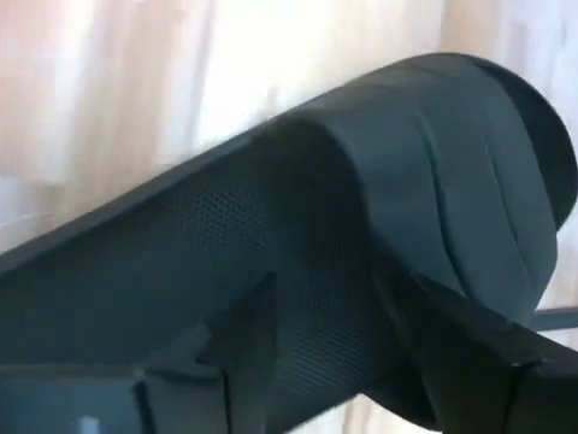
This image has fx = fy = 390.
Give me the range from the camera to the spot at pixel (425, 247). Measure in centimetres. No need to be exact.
11
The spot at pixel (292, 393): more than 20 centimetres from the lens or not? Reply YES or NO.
NO
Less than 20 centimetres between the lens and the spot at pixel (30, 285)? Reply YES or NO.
YES
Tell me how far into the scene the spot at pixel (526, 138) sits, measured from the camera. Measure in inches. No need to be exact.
5
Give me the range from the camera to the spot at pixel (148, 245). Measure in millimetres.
102
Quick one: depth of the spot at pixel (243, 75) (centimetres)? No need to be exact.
14
